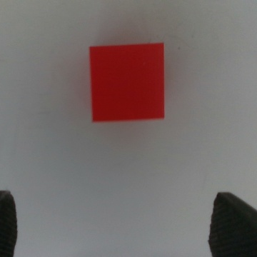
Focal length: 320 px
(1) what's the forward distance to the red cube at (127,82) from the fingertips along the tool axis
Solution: 106 millimeters.
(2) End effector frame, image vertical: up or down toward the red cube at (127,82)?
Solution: Up.
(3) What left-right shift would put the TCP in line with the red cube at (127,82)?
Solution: Right: 12 millimeters.
